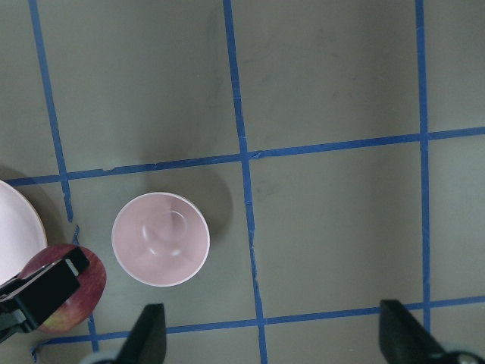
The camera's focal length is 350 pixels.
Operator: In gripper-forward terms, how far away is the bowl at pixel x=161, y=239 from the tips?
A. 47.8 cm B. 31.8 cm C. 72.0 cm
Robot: B
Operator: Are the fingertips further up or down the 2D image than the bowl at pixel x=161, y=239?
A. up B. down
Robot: B
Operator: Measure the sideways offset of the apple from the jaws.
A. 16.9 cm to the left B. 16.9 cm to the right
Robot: A
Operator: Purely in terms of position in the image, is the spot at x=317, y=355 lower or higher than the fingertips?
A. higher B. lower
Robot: B
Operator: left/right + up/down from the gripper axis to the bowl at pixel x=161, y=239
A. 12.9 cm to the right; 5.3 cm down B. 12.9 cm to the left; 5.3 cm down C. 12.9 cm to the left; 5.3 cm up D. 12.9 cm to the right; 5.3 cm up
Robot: B
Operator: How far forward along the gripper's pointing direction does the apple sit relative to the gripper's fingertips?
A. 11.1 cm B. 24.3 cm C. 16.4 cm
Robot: C
